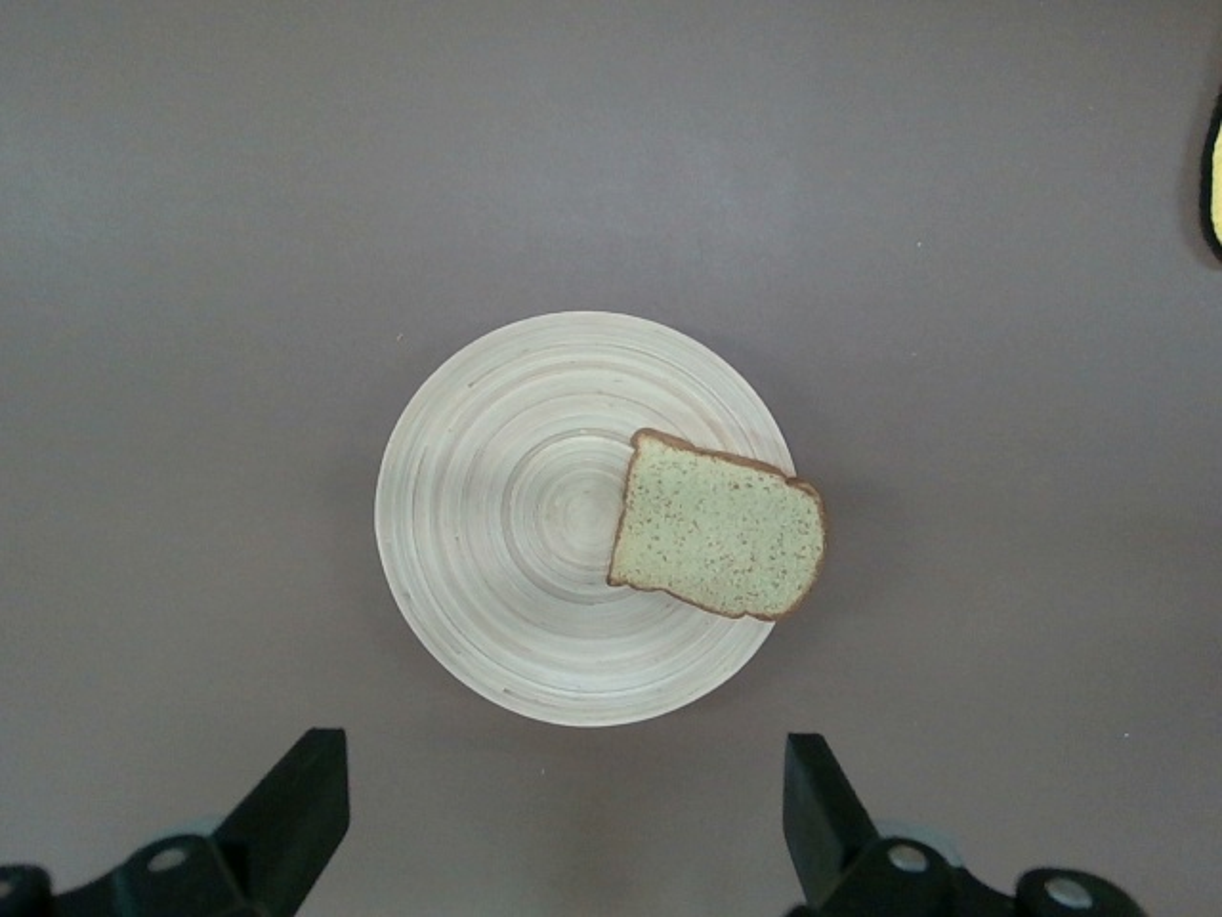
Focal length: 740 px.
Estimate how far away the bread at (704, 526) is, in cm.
50.7
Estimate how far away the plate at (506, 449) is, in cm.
54.2
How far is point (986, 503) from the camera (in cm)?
54.0
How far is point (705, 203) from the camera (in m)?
0.511
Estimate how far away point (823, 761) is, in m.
0.135
